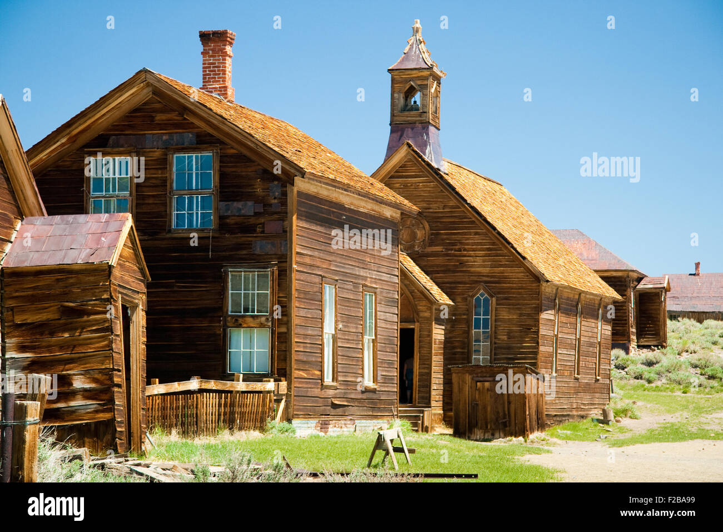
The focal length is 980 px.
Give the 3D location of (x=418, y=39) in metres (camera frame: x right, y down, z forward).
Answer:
(1.86, -7.38, 31.92)

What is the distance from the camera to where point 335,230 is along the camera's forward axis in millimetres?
21906

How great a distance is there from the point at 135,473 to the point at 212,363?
7.68 m

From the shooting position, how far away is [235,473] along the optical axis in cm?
1249

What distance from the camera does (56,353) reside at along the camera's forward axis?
1420 cm

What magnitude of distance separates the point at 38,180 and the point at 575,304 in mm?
17355

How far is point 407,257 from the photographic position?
28.4 metres

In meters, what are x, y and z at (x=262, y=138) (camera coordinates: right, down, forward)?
(-2.08, -2.67, 20.61)

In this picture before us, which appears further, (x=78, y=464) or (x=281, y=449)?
(x=281, y=449)

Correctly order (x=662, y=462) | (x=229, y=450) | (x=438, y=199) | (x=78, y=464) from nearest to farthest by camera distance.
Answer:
(x=78, y=464) → (x=229, y=450) → (x=662, y=462) → (x=438, y=199)

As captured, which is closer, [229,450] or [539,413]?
[229,450]

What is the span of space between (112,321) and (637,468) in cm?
964

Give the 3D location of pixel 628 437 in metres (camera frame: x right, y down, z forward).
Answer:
(7.05, 4.51, 25.86)

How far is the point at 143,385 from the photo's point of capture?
50.0ft

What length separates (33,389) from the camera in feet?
38.7

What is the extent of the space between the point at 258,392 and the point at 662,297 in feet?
120

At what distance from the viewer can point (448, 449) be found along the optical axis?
19406mm

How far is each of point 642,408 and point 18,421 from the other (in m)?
26.8

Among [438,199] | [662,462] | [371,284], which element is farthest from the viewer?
[438,199]

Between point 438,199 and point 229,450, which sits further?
point 438,199

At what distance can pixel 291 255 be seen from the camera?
20234 millimetres

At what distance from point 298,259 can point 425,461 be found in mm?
5552

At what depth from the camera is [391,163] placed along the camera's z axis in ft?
96.4
